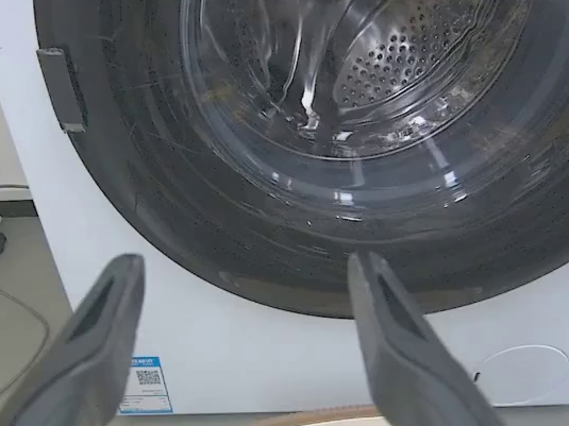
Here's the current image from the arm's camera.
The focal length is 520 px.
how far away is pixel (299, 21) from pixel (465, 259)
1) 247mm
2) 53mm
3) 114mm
1
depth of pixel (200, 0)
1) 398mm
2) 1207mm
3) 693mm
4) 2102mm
1
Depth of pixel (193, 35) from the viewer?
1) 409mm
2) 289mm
1
